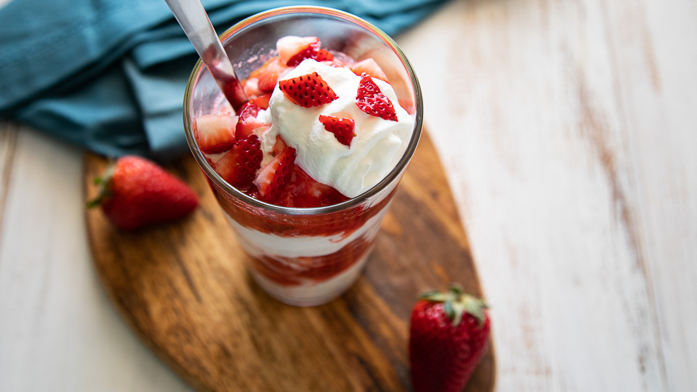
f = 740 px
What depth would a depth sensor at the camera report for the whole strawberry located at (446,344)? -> 32.0 cm
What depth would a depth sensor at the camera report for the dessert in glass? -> 26.7 cm
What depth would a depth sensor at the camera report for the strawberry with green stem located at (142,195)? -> 35.0 cm
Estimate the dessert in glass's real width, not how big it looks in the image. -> 8.5 cm
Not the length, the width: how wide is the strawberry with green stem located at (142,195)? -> 3.3 cm
